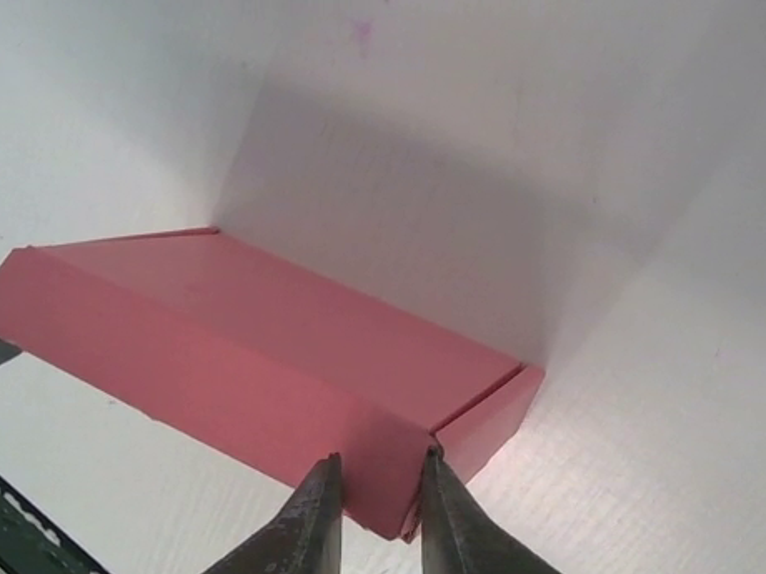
Is the red block still farther away than 1 cm along the line the tool tip is pointing? Return a boolean.
True
The gripper must shift which way to line up with the red block, left or right? Tell me briefly.
Easy: left.
